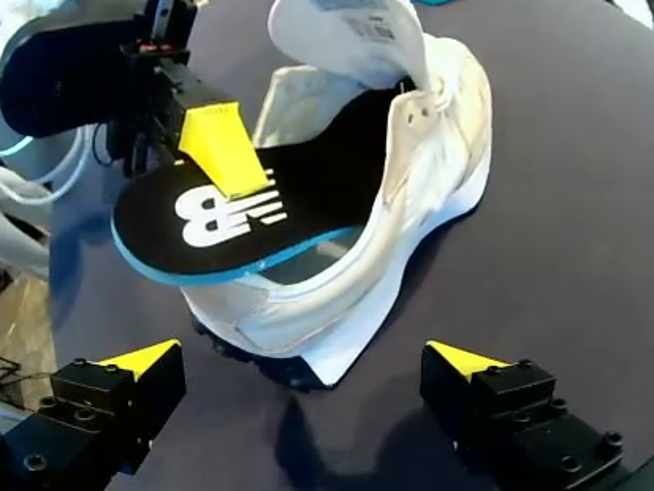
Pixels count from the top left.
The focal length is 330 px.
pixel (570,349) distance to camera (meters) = 0.16
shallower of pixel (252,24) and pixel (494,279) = pixel (494,279)
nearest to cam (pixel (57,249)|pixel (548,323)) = pixel (548,323)
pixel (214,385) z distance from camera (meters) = 0.21
